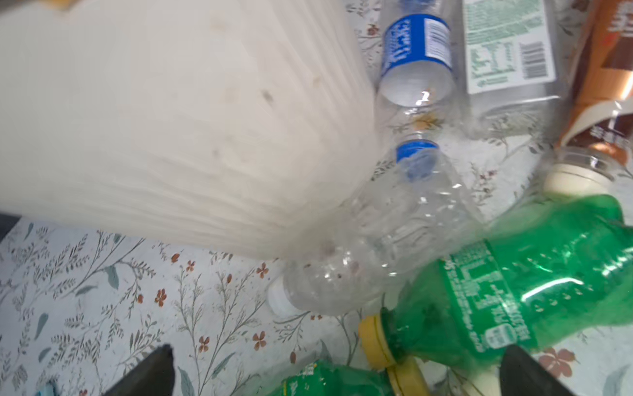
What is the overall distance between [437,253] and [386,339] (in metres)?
0.057

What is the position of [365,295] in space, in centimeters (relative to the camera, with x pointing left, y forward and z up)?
(-3.2, 21.4, -5.8)

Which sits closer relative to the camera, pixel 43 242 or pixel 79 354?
pixel 79 354

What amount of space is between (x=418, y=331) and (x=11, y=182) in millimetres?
197

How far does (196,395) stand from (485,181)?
0.975 ft

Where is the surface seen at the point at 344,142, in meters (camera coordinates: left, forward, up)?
(-0.020, 0.223, 0.036)

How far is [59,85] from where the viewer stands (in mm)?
102

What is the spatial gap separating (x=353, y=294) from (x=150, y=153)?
14.1 cm

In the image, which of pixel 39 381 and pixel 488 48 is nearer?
pixel 488 48

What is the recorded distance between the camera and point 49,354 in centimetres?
42.0

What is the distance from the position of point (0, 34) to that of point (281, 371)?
25.9 centimetres

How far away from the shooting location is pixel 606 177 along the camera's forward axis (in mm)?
183

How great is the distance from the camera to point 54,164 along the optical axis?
4.84 inches

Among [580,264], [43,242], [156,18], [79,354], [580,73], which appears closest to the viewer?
[156,18]

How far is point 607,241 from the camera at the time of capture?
0.154 metres

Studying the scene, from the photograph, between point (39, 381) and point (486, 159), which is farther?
point (39, 381)

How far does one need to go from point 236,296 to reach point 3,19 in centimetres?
26.5

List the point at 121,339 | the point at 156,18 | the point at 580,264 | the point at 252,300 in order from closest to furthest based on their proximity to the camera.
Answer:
1. the point at 156,18
2. the point at 580,264
3. the point at 252,300
4. the point at 121,339

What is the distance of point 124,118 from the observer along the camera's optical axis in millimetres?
119

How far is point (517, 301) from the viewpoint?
0.529 ft

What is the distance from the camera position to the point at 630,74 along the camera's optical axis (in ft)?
0.562

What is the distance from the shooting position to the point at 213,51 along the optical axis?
4.87 inches

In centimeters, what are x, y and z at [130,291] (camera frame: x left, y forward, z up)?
(20.7, 38.8, -9.6)
